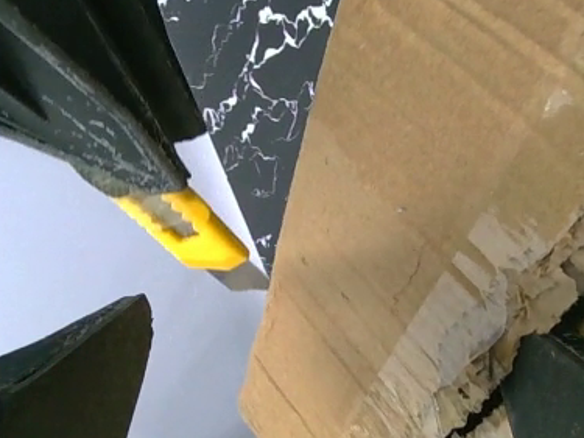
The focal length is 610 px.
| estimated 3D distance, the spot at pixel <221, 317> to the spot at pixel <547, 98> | 55 centimeters |
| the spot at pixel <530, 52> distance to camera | 10 centimeters |
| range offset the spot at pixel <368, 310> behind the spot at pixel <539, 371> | 4 centimeters |
